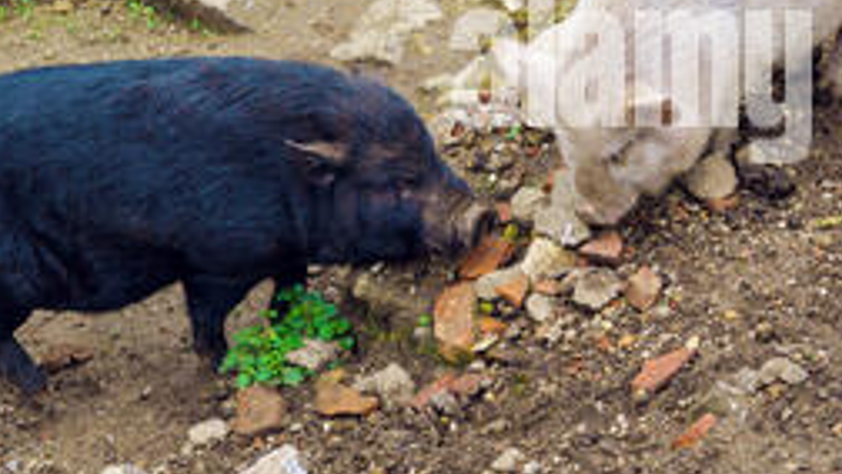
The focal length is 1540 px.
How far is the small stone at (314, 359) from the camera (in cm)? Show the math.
Opposite edges: (285, 357), (338, 357)
Real span ≈ 18.7 cm
Span in pixels = 338 - 285 = 53 px
Distance = focal length * real span / span in pixels = 1540 * 18.7 / 53 = 543.4 cm
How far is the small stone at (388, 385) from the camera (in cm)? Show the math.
Opposite edges: (352, 386), (416, 386)
Real span ≈ 21.5 cm
Span in pixels = 416 - 352 = 64 px
Distance = focal length * real span / span in pixels = 1540 * 21.5 / 64 = 517.3 cm
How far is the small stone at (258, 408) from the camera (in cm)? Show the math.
Opposite edges: (232, 411), (287, 411)
Real span ≈ 18.6 cm
Span in pixels = 287 - 232 = 55 px
Distance = focal length * real span / span in pixels = 1540 * 18.6 / 55 = 520.8 cm
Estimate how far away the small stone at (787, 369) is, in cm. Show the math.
Opposite edges: (759, 375), (809, 373)
Real span ≈ 15.4 cm
Span in pixels = sqrt((809 - 759)^2 + (375 - 373)^2) = 50 px
Distance = focal length * real span / span in pixels = 1540 * 15.4 / 50 = 474.3 cm
